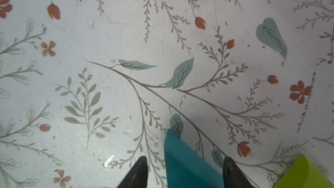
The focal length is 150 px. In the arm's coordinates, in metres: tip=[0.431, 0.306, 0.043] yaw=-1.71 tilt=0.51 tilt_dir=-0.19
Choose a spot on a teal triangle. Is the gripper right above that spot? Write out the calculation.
Teal triangle: at (188, 182)
Going straight down, the gripper lands at: (185, 151)
Gap right in the image ≈ 0.001 m
Gap up in the image ≈ -0.007 m
Image right, in the arm's axes = (cos(yaw), sin(yaw)) = (cos(-1.71), sin(-1.71)) = (-0.139, -0.990)
Image up, in the arm's axes = (-sin(yaw), cos(yaw)) = (0.990, -0.139)
Move = gap right * image right + gap up * image up = 0.001 * (-0.139, -0.990) + (-0.007) * (0.990, -0.139) = (-0.007, 0.000) m
Goal = tip + move = (0.431, 0.306) + (-0.007, 0.000) = (0.424, 0.306) m
Distance to move = sqrt((-0.007)^2 + 0.000^2) = 0.007 m
Lined up (within 0.02 m)? 0.007 < 0.02, so yes
